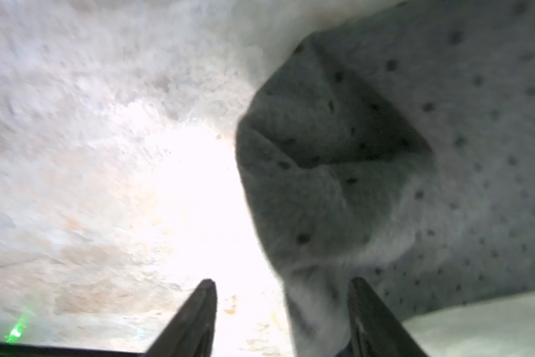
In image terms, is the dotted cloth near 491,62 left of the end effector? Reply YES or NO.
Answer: NO
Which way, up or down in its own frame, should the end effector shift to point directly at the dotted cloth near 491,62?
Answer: up
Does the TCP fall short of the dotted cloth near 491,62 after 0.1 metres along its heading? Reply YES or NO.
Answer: NO
